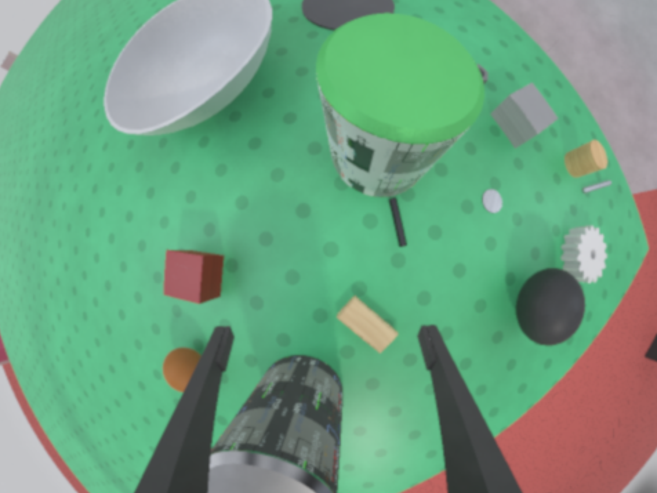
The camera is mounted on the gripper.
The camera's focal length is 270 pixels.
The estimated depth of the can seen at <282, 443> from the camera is 8.9 centimetres.
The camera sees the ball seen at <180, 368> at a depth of 16.9 centimetres.
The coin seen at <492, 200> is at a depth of 18.7 centimetres.
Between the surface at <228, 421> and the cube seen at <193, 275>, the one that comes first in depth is the cube seen at <193, 275>.
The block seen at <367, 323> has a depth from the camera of 18.4 centimetres.
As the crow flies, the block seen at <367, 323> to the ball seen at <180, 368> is 14.9 centimetres.
